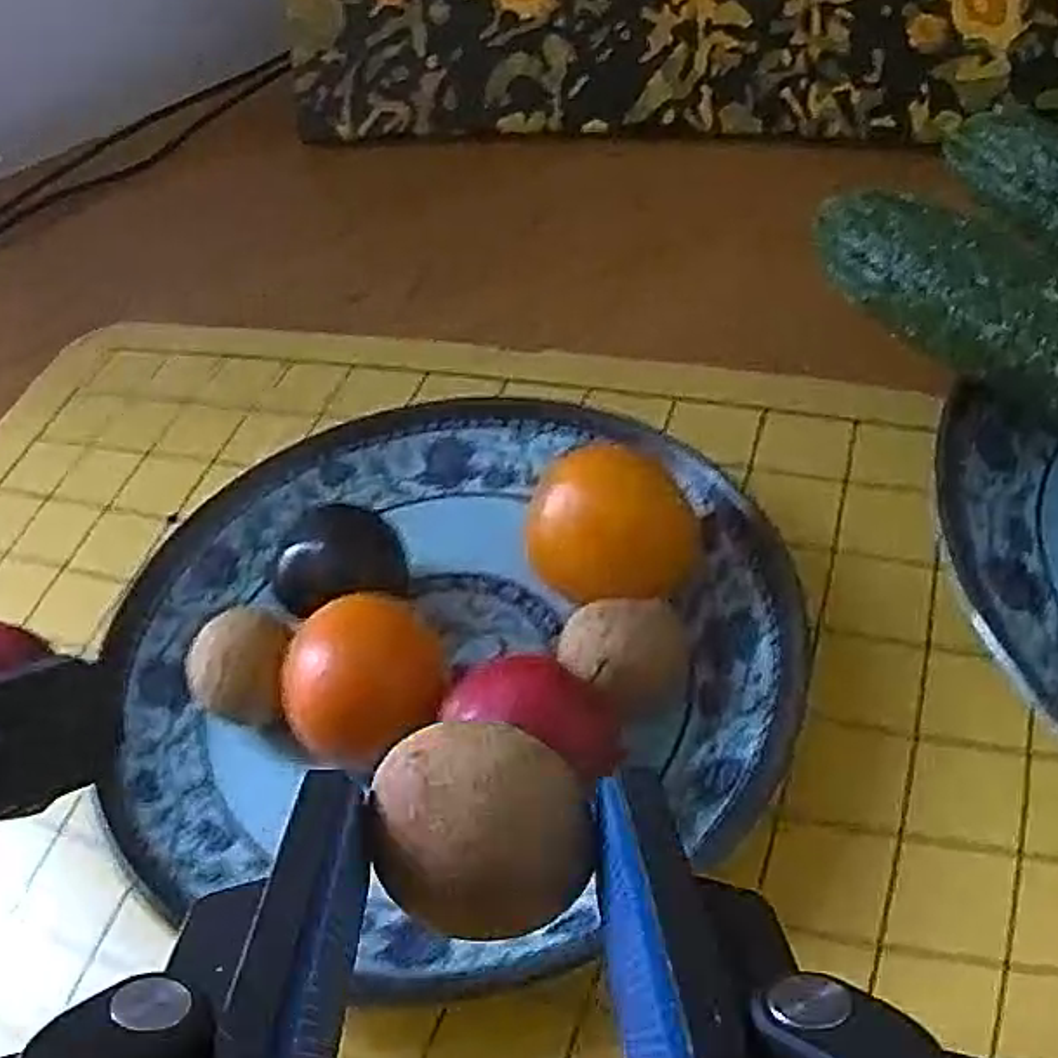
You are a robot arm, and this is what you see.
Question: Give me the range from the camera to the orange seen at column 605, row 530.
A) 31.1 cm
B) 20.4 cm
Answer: B) 20.4 cm

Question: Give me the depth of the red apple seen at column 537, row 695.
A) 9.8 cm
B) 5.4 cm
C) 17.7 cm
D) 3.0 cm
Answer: C) 17.7 cm

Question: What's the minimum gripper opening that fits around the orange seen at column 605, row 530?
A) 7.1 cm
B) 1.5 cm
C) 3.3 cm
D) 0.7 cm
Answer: C) 3.3 cm

